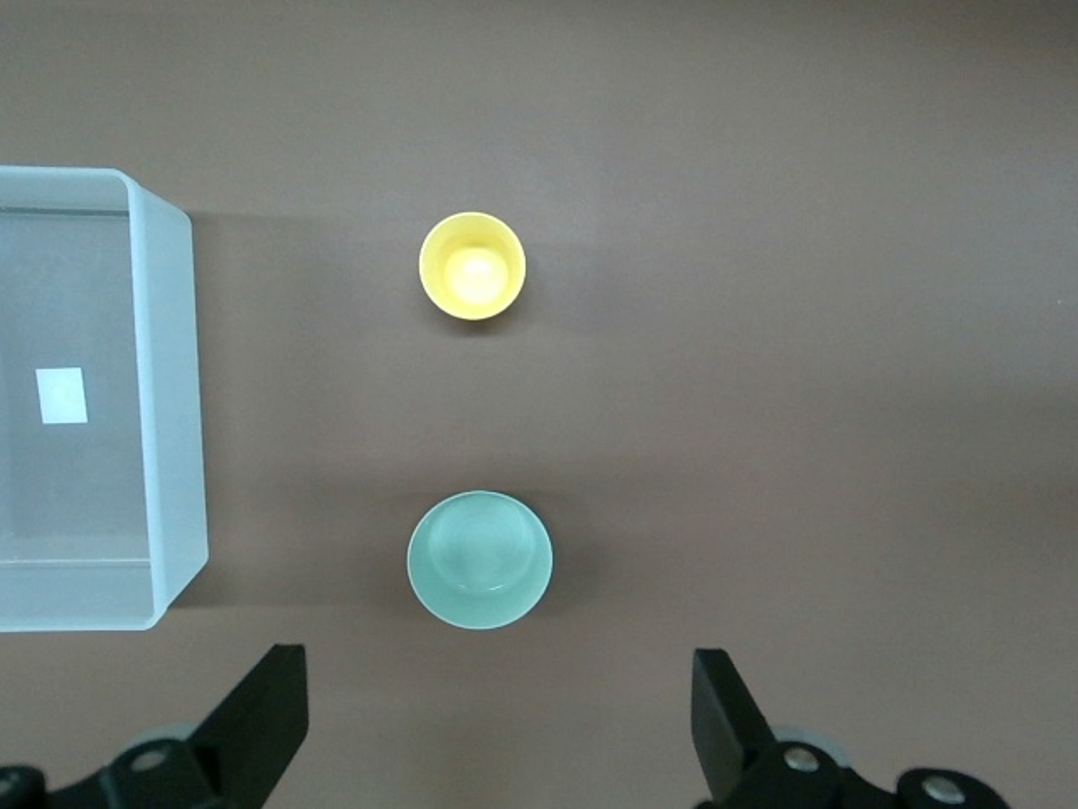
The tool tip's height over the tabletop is 16.2 inches.
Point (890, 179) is 0.0 inches above the tabletop.
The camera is 22.3 inches above the tabletop.
